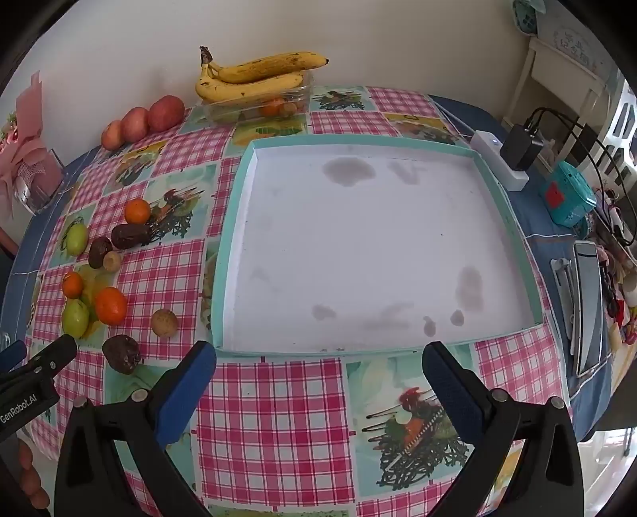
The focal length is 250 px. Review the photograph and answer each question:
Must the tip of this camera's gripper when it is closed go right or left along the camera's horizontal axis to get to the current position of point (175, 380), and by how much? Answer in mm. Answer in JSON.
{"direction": "left", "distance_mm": 48}

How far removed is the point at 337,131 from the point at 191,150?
21.5cm

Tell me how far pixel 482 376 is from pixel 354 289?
0.14 metres

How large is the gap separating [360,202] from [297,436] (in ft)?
0.72

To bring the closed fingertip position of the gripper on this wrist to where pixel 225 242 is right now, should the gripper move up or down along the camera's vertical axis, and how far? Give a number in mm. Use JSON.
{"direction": "up", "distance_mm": 62}

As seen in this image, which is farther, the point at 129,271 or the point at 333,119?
the point at 333,119

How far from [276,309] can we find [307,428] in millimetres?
99

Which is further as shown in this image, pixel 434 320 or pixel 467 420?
pixel 434 320

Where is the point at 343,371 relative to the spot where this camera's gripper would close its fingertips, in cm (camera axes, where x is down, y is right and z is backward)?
(3.8, 1.9, -4.6)

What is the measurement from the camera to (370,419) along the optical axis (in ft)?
0.51

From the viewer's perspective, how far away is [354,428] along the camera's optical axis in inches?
6.05

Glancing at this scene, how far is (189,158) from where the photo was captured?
0.29 m

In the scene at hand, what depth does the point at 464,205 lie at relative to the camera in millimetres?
237

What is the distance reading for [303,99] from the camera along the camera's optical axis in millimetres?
301

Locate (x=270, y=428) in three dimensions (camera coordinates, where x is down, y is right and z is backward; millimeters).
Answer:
(116, -35, -155)

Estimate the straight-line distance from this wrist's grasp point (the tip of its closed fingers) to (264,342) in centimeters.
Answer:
7.2

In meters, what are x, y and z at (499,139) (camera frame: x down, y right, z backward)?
(-0.266, 0.363, -0.330)

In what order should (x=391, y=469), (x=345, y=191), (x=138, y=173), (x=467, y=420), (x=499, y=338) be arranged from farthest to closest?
(x=138, y=173)
(x=345, y=191)
(x=499, y=338)
(x=391, y=469)
(x=467, y=420)

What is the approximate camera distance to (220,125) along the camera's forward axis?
13.05 inches

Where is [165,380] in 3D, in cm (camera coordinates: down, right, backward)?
(3.6, -5.1, -6.5)

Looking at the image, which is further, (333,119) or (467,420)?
(333,119)

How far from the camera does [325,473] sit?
0.14 m

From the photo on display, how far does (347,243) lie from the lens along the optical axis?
21.8 cm

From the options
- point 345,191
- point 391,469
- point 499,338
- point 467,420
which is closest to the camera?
point 467,420

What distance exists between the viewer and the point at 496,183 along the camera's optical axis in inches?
8.51

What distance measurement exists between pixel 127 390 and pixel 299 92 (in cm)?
41.7
